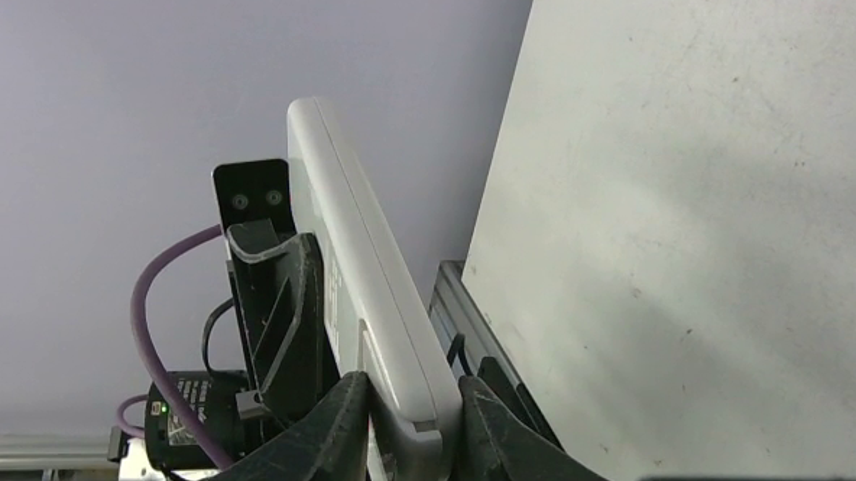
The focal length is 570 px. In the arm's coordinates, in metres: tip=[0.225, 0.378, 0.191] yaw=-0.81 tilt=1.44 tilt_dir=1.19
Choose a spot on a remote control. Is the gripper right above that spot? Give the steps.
Remote control: pixel (359, 280)
Spot straight below the gripper: right of the image
Offset right in the image: about 0.011 m, ignoring height (the point only appears left of the landing spot because of the viewpoint)
Offset up in the image: about 0.024 m
Image right, in the arm's axes = (cos(yaw), sin(yaw)) = (cos(-0.81), sin(-0.81)) = (0.689, -0.724)
Image up, in the arm's axes = (-sin(yaw), cos(yaw)) = (0.724, 0.689)
Move = offset right * image right + offset up * image up = 0.011 * (0.689, -0.724) + 0.024 * (0.724, 0.689) = (0.025, 0.009) m
Target = tip + move = (0.225, 0.378) + (0.025, 0.009) = (0.250, 0.387) m
Length of the move = sqrt(0.025^2 + 0.009^2) = 0.027 m
Lined up (within 0.02 m)? 0.027 >= 0.02, so no
